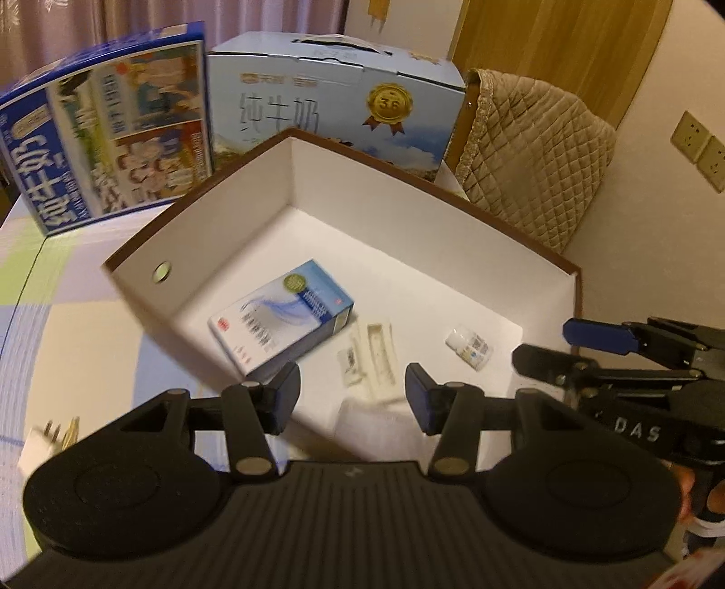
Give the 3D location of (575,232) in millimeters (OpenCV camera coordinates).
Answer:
(589, -148, 748)

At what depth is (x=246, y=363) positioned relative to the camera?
0.833ft

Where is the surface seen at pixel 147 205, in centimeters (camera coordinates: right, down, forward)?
(-27.7, -11.0, 38.3)

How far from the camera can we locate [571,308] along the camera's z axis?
10.14 inches

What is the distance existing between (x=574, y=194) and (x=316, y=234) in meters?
0.579

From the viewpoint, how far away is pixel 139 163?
330 mm

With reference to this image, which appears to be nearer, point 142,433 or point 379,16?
point 142,433

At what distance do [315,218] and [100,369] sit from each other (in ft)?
1.004

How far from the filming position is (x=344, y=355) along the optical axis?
31.3 cm

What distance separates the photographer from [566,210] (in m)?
0.633

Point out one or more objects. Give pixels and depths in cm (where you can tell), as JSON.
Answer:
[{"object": "cream plastic tray", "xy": [373, 357], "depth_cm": 29.1}, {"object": "blue-and-white medicine carton", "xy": [281, 317], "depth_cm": 28.3}, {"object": "white plug", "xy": [45, 444]}, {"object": "small white bottle", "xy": [469, 346], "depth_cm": 31.3}]

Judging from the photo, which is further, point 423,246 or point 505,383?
point 423,246

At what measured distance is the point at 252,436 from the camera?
0.071 meters

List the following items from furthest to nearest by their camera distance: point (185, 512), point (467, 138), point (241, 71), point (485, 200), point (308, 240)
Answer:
point (485, 200), point (467, 138), point (308, 240), point (241, 71), point (185, 512)

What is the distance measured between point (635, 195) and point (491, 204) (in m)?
0.397

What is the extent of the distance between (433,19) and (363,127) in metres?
0.336

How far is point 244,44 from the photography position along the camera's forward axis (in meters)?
0.284

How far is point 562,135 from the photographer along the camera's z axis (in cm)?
49.5
